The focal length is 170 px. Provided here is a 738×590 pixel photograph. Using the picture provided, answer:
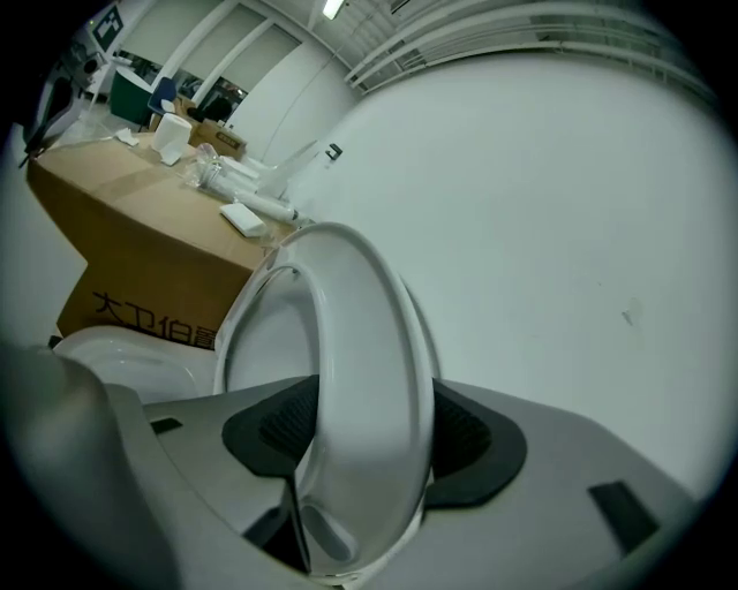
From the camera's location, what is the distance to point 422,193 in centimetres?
46.9

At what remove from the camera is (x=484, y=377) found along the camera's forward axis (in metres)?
0.237

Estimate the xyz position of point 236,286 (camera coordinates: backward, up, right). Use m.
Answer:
(-0.266, 0.010, -0.242)

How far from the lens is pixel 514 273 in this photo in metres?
0.258

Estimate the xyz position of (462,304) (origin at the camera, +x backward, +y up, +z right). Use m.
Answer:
(-0.303, -0.024, 0.172)

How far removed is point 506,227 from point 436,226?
164 millimetres

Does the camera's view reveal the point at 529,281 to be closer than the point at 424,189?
Yes

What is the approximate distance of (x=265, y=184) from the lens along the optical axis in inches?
25.44

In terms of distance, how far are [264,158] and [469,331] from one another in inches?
153.37

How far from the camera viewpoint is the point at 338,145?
135.2cm

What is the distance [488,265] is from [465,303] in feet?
0.288

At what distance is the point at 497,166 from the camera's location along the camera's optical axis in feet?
1.092

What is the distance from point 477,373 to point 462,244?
0.846 feet

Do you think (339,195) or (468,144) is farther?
(339,195)

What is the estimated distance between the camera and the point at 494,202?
321mm

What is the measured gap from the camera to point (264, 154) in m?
2.347

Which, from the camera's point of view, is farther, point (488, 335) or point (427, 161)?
point (427, 161)
